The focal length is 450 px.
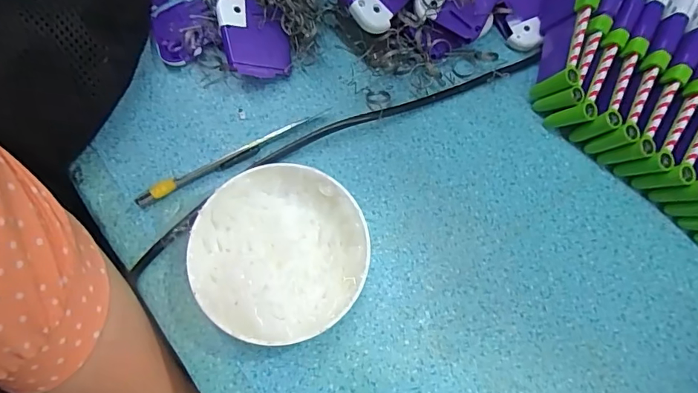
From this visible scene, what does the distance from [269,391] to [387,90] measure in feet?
0.716

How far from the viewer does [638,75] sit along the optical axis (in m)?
0.283

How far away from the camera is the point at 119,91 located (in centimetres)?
30.6

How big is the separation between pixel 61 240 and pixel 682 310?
1.183ft

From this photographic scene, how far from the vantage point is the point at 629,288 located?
0.279 m

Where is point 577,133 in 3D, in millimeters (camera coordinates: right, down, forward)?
(155, -43, 303)

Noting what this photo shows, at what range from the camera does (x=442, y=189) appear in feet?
1.006

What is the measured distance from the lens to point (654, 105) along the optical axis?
278 mm

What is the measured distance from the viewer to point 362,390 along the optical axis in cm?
26.7

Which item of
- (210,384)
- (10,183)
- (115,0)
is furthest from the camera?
(115,0)

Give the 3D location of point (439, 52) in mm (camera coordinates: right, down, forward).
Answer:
(67, -107, 333)

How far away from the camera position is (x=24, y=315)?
0.220 metres

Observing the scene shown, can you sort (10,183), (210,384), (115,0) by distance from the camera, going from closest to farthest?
(10,183) < (210,384) < (115,0)

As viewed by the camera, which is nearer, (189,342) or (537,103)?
(189,342)

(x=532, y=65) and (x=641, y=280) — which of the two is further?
(x=532, y=65)

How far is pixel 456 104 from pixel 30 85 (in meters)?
0.284

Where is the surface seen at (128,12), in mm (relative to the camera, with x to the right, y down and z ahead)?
(-153, -128, 313)

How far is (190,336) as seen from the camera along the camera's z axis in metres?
0.282

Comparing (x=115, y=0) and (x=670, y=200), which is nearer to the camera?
(x=670, y=200)

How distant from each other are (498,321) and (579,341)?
0.048m

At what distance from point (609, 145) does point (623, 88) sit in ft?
0.122

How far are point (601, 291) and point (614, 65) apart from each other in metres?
0.145

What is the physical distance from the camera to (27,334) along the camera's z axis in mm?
224
